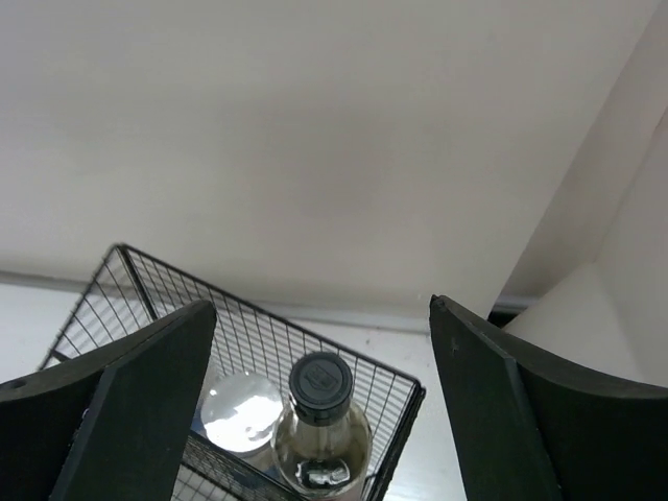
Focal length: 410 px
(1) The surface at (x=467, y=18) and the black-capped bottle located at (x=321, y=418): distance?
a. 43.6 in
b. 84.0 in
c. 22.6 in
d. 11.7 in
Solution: d
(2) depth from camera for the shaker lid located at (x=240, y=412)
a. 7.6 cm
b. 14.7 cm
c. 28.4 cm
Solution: c
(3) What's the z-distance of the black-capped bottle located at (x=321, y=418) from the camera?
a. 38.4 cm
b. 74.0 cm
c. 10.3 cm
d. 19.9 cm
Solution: d
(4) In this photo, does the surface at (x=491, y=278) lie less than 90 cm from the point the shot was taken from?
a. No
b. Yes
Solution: b
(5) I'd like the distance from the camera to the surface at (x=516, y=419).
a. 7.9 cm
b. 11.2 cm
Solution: a
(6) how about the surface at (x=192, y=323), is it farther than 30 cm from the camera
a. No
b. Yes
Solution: a
